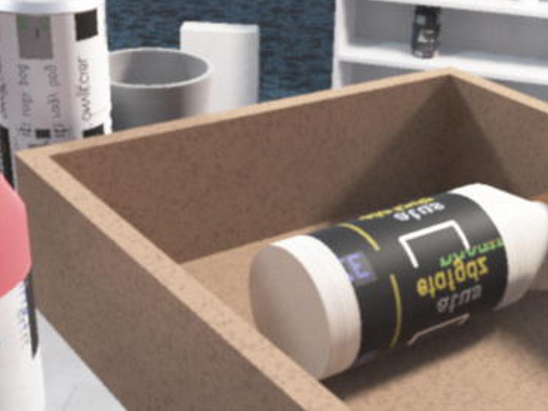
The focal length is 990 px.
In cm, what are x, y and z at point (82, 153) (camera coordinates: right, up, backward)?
(-8.5, 2.3, -44.4)

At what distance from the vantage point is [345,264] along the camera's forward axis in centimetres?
38.8

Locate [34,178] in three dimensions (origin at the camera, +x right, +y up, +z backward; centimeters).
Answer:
(-10.0, 1.1, -42.2)

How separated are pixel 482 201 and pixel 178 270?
157 millimetres

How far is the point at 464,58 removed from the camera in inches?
90.26

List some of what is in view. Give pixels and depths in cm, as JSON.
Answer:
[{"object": "bottle", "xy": [403, 273], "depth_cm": 39.7}]

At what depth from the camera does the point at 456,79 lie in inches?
21.78

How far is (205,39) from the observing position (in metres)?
2.521

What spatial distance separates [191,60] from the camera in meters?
0.545

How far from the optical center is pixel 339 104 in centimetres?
51.9

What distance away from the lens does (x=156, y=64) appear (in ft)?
1.814

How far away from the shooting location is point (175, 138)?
46.9 cm
